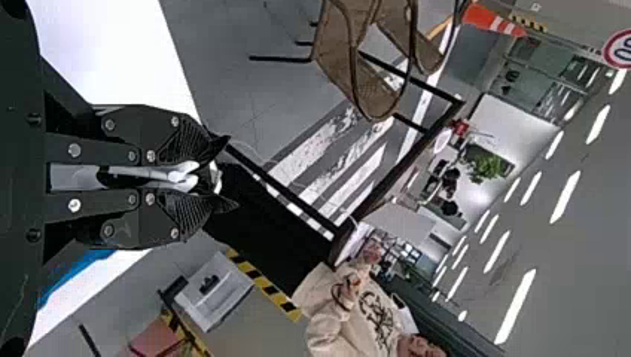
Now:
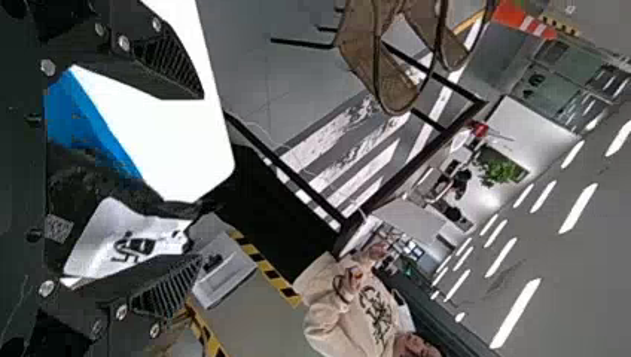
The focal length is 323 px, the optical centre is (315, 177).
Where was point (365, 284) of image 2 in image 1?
[364, 290]
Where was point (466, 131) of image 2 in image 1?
[448, 131]
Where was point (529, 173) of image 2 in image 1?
[514, 166]
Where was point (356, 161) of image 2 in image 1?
[345, 169]
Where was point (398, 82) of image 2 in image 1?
[377, 89]
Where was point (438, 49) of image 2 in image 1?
[412, 54]
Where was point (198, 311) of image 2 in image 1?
[198, 335]
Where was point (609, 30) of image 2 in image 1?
[574, 24]
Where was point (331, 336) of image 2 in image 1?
[335, 346]
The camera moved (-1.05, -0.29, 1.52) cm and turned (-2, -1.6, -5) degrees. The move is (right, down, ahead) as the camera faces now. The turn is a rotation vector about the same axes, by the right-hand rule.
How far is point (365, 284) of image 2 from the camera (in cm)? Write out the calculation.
Match in image 1: (364, 290)
Lens distortion: small
Corrected for the turn = (364, 290) rotated by (2, 1.6, 5) degrees = (363, 282)
Shift in x = 363 − 365 = -2 px, too small to triangulate
Depth ≈ 149.9 cm
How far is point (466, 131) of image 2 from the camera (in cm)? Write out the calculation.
Match in image 1: (448, 131)
Lens distortion: small
Corrected for the turn = (448, 131) rotated by (2, 1.6, 5) degrees = (463, 131)
Shift in x = 463 − 466 = -3 px, too small to triangulate
Depth ≈ 176.1 cm
